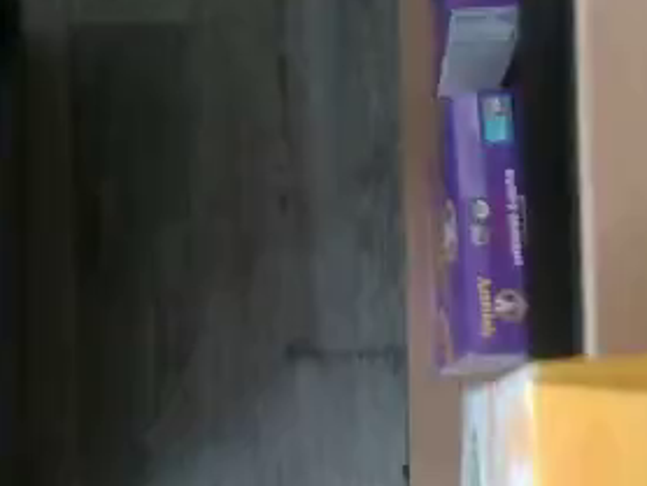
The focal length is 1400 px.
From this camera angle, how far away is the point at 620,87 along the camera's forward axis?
27.2 cm

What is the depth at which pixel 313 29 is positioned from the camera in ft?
3.344

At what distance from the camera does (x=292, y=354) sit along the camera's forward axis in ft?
3.220

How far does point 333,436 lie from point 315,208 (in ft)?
0.532

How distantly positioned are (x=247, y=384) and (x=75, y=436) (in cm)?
12.3

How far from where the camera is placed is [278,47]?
101.7 centimetres

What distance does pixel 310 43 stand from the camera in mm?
1017

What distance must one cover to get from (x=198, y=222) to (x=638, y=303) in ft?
2.449

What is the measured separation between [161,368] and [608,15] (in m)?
0.737

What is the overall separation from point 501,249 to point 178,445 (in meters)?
0.350

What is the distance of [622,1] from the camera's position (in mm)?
274

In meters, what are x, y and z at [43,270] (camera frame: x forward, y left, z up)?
(0.990, 0.195, -0.020)

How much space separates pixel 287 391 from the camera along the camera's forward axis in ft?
3.206

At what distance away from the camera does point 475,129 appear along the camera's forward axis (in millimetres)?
724

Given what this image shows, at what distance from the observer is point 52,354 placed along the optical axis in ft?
3.219

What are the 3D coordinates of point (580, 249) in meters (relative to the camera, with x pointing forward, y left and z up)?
(0.274, -0.051, -0.001)

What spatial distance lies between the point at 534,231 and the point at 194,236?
27.21 inches

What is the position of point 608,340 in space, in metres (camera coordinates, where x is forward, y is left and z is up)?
(0.264, -0.054, -0.019)
